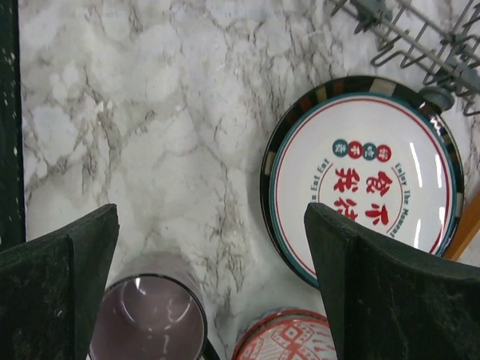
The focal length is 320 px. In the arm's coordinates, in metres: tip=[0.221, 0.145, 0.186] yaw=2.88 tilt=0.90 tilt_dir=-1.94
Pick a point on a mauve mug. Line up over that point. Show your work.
Mauve mug: pixel (151, 318)
Where the gripper would land: (193, 190)
Gap right in the picture ≈ -0.043 m
Gap up in the picture ≈ -0.128 m
Picture right, in the arm's axes = (cos(yaw), sin(yaw)) = (cos(2.88), sin(2.88)) = (-0.966, 0.259)
Picture up, in the arm's axes = (-sin(yaw), cos(yaw)) = (-0.259, -0.966)
Move = gap right * picture right + gap up * picture up = -0.043 * (-0.966, 0.259) + (-0.128) * (-0.259, -0.966) = (0.075, 0.113) m
New position = tip + move = (0.221, 0.145) + (0.075, 0.113) = (0.296, 0.258) m
Length of the move = sqrt(0.075^2 + 0.113^2) = 0.136 m
Lined up before the move (within 0.02 m)? 0.136 >= 0.02, so no
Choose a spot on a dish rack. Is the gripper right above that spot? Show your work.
Dish rack: pixel (450, 64)
Where the gripper would land: (193, 190)
Gap right in the picture ≈ 0.220 m
Gap up in the picture ≈ 0.111 m
Picture right, in the arm's axes = (cos(yaw), sin(yaw)) = (cos(2.88), sin(2.88)) = (-0.966, 0.259)
Picture up, in the arm's axes = (-sin(yaw), cos(yaw)) = (-0.259, -0.966)
Move = gap right * picture right + gap up * picture up = 0.220 * (-0.966, 0.259) + 0.111 * (-0.259, -0.966) = (-0.241, -0.050) m
New position = tip + move = (0.221, 0.145) + (-0.241, -0.050) = (-0.020, 0.095) m
Length of the move = sqrt((-0.241)^2 + (-0.050)^2) = 0.246 m
Lined up (within 0.02 m)? 0.246 >= 0.02, so no
